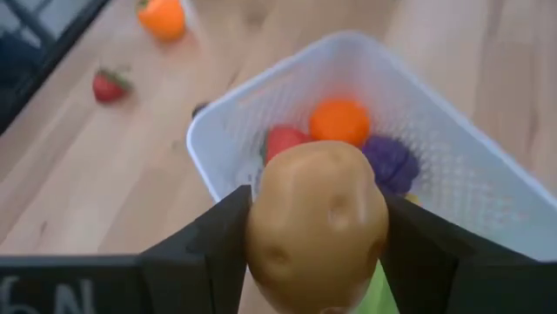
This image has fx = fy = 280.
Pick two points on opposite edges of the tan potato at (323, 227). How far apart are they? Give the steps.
Physical size ≈ 4.2 cm
Endpoints: (246, 227), (388, 227)
Size in pixels = 388 − 246 = 142 px
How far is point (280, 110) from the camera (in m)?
0.232
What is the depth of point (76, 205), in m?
0.272
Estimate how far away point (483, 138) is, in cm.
16.3
